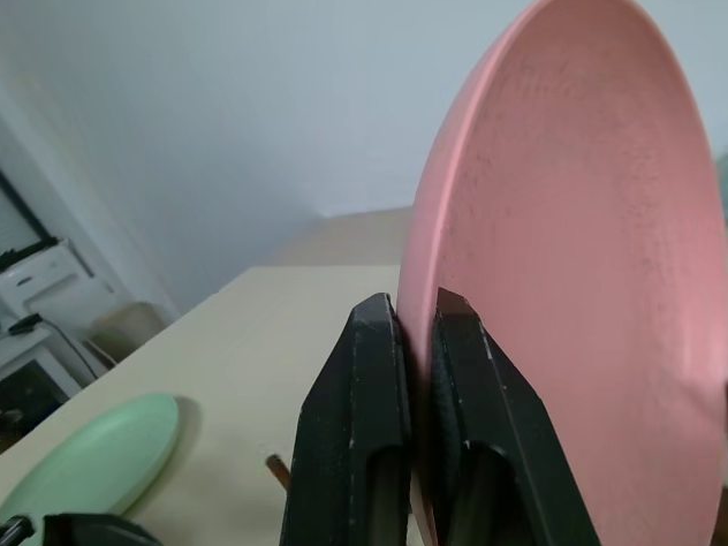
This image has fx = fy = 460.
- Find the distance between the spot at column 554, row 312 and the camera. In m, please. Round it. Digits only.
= 0.15
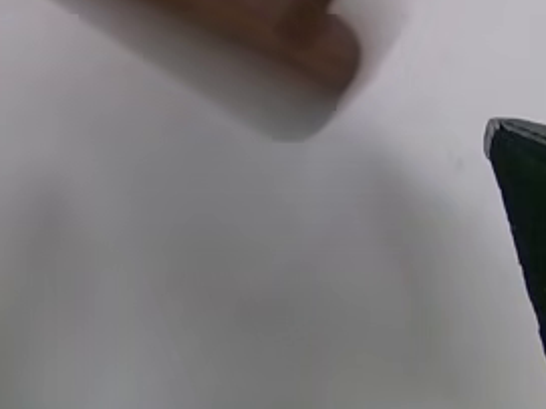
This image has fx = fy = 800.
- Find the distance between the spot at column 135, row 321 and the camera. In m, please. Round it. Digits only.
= 0.14
